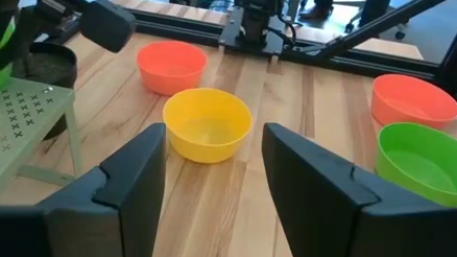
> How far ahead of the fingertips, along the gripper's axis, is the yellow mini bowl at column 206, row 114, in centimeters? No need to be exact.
36 cm
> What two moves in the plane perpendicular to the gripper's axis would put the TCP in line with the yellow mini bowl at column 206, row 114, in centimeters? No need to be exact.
right 2 cm, down 16 cm
